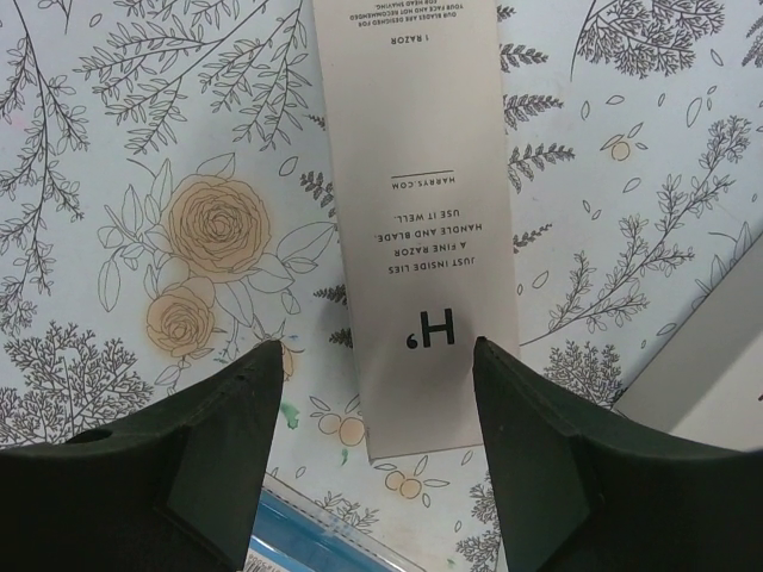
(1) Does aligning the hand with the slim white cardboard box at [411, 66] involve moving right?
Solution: Yes.
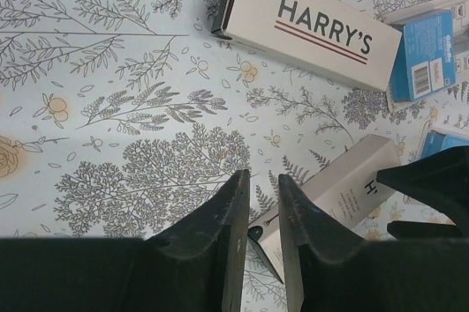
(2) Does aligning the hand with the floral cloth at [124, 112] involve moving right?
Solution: No.
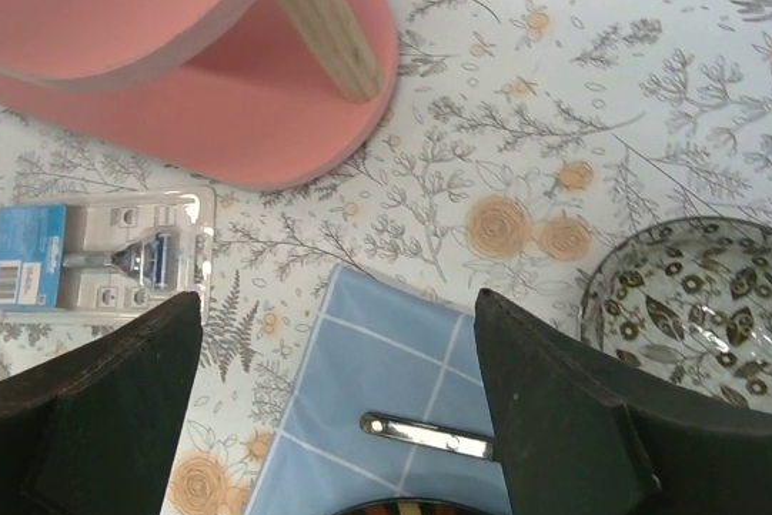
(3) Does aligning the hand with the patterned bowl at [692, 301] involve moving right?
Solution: Yes.
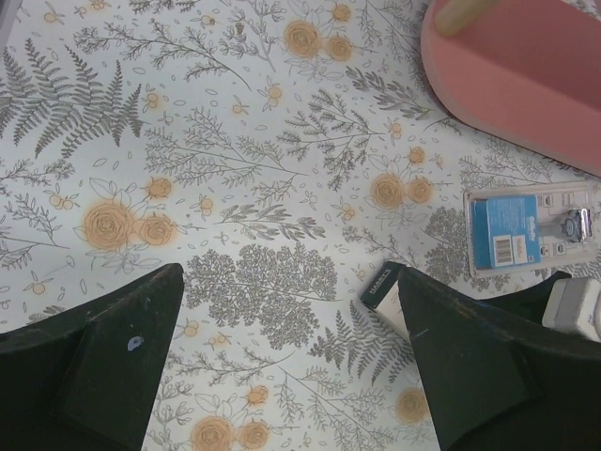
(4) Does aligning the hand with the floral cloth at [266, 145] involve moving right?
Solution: No.
